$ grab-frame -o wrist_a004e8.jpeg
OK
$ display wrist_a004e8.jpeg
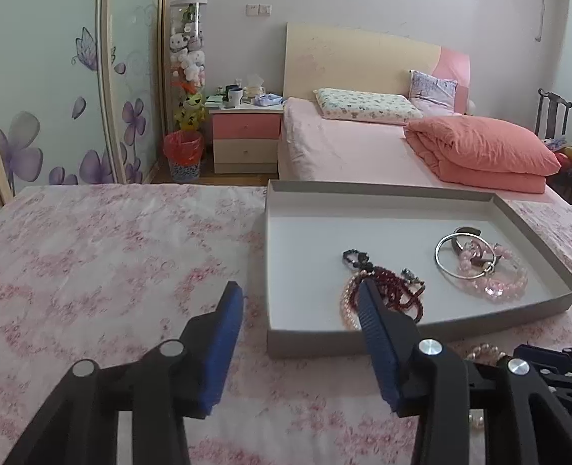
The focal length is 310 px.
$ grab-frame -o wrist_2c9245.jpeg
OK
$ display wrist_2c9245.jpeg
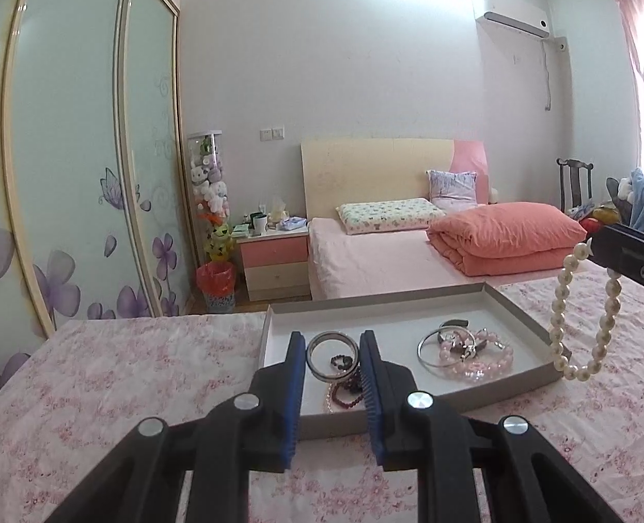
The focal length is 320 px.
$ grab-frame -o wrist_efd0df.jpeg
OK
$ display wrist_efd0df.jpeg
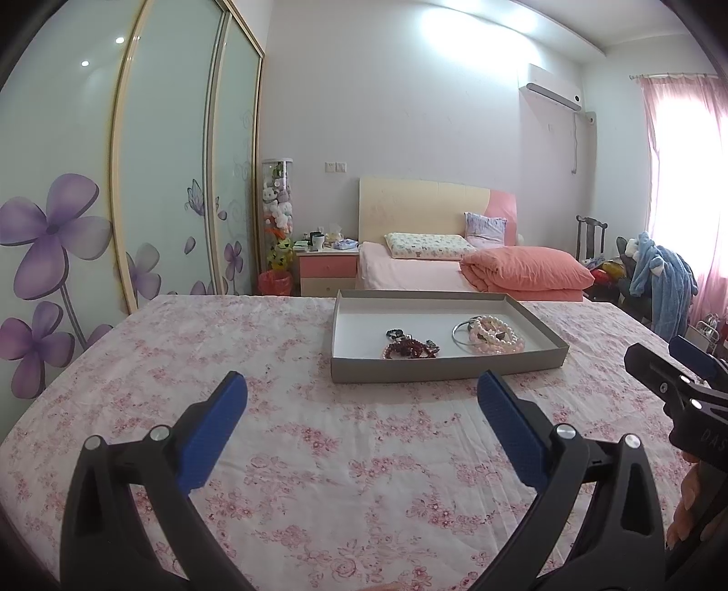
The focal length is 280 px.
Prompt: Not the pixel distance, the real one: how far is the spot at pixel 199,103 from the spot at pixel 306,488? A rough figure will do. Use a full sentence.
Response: Going straight from the spot at pixel 199,103 to the spot at pixel 306,488 covers 1.7 metres.

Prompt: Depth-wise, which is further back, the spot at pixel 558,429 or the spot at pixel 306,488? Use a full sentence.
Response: Between the spot at pixel 306,488 and the spot at pixel 558,429, the one that lies farther from the camera is the spot at pixel 306,488.

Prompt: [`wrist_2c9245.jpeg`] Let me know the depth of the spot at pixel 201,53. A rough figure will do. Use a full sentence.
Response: Seen from the camera, the spot at pixel 201,53 lies at a depth of 1.9 metres.

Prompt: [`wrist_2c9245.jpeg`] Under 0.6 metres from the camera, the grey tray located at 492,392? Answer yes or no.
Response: Yes

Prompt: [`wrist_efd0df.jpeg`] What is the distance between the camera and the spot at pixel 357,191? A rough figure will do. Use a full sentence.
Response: The spot at pixel 357,191 sits 2.2 metres from the camera.

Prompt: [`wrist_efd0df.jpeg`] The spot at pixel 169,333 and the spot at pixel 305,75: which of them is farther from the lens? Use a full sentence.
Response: Comparing the spot at pixel 169,333 with the spot at pixel 305,75, the object at greater depth is the spot at pixel 305,75.

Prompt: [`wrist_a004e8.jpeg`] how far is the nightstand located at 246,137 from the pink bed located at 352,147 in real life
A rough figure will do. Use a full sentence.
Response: The direct distance between the pink bed located at 352,147 and the nightstand located at 246,137 works out to 0.8 metres.

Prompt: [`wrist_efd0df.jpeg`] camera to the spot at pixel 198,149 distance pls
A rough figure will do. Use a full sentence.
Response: Measured from the camera, the spot at pixel 198,149 is 1.2 metres away.

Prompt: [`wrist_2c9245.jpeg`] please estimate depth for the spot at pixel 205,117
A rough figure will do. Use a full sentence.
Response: The distance between the lens and the spot at pixel 205,117 is 2.0 metres.

